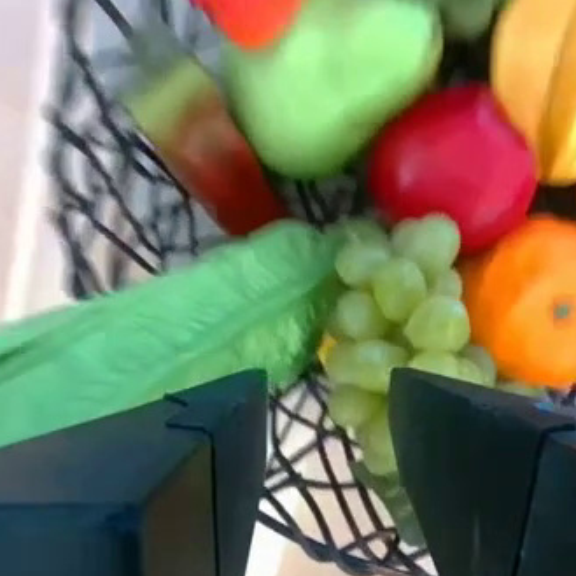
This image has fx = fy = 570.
If I put my fingers on the right side of the green pear-shaped fruit located at (321, 88), from the camera's view, are they between the green pear-shaped fruit located at (321, 88) and the red apple?
[A] yes
[B] no
A
A tight bounding box around the green pear-shaped fruit located at (321, 88) must grow to also include the red apple. Which side edge has to be pushed outward, the right or left one?
[A] right
[B] left
A
